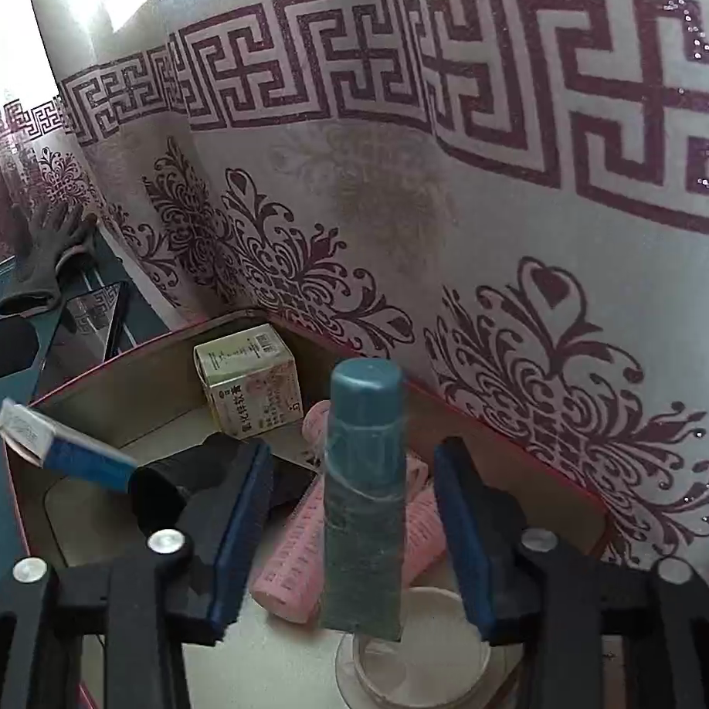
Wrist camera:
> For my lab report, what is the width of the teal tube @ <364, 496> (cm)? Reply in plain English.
I'd estimate 1.9 cm.
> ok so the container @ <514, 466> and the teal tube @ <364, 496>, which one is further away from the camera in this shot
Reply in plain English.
The container lies farther out.
